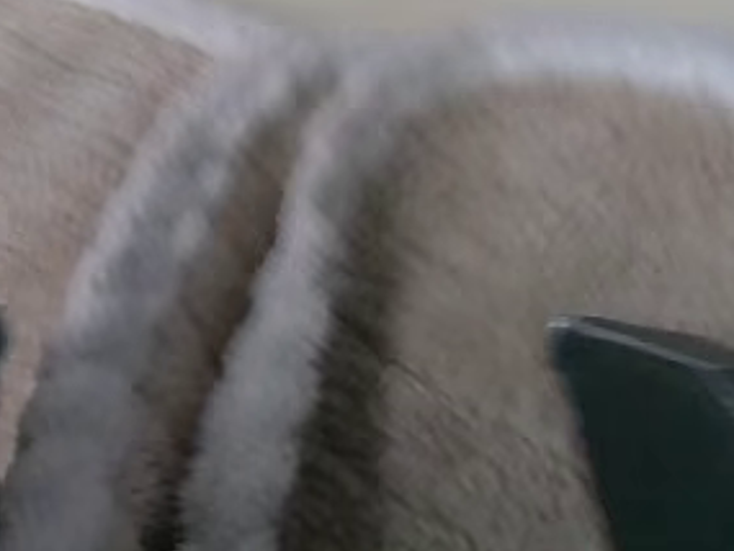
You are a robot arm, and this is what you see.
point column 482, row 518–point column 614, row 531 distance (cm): 2
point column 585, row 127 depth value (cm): 14
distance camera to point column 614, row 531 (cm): 9
